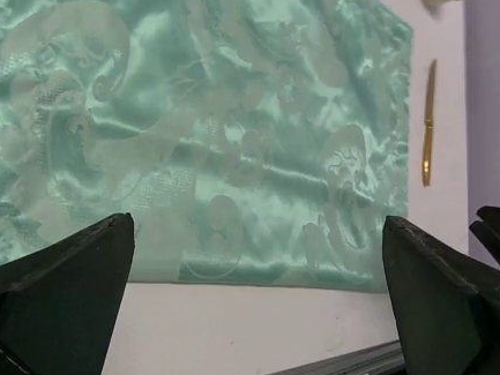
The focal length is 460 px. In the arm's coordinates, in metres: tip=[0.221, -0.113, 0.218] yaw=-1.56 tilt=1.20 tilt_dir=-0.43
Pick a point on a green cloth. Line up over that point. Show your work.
Green cloth: pixel (158, 57)
Spot straight below the gripper: (28, 225)
Error right in the picture ≈ 0.085 m
Error up in the picture ≈ 0.133 m
Picture right, in the arm's axes = (cos(yaw), sin(yaw)) = (cos(-1.56), sin(-1.56)) = (0.011, -1.000)
Picture up, in the arm's axes = (-sin(yaw), cos(yaw)) = (1.000, 0.011)
Move = error right · picture right + error up · picture up = 0.085 · (0.011, -1.000) + 0.133 · (1.000, 0.011) = (0.134, -0.084) m
New position = tip + move = (0.221, -0.113) + (0.134, -0.084) = (0.355, -0.197) m
Distance to move = √(0.134² + (-0.084)²) = 0.158 m
Lined up before moving (within 0.02 m)? 0.158 ≥ 0.02, so no
